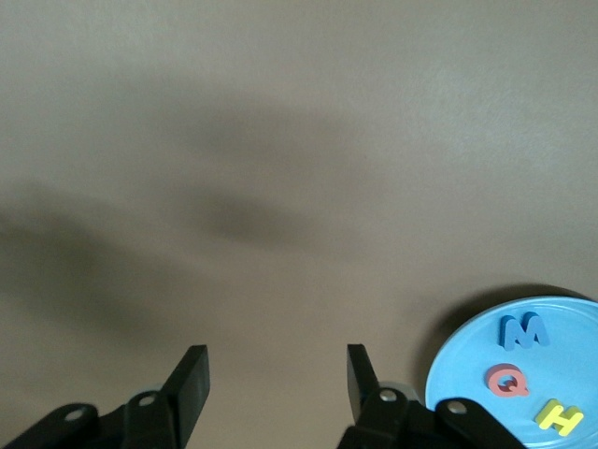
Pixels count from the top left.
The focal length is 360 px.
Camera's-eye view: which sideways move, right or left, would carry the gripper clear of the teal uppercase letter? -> left
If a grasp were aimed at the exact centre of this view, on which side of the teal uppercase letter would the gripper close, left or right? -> left
